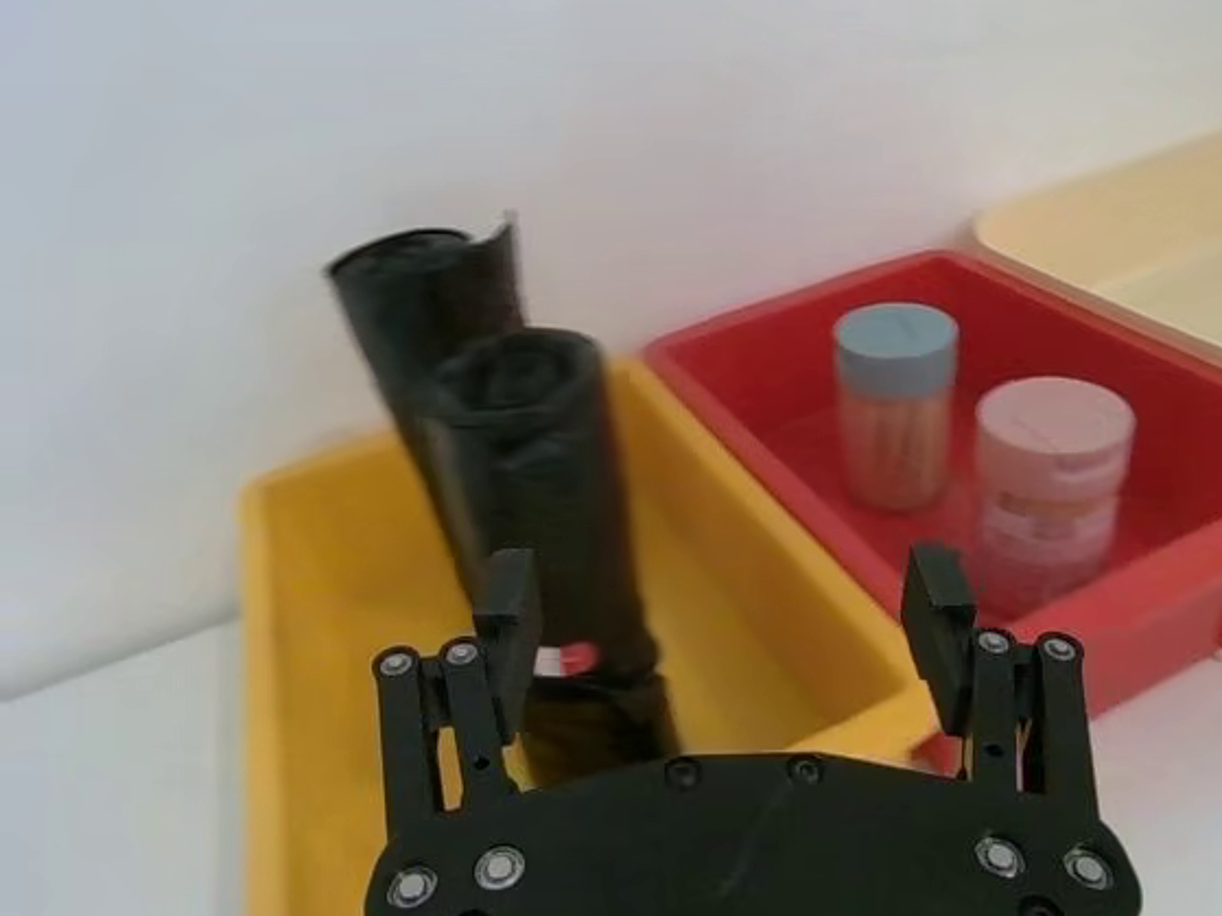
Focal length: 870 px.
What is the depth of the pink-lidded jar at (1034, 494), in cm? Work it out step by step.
True size ≈ 4.5 cm
Endpoints: (981, 494), (1118, 496)
Size in pixels = √((1118 − 981)² + (496 − 494)²) = 137 px
Distance from the camera = focal length × true size ÷ size in pixels = 870 × 4.5 ÷ 137 = 28.6 cm
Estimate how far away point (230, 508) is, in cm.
38.7
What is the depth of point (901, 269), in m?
0.443
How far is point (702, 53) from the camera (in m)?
0.372
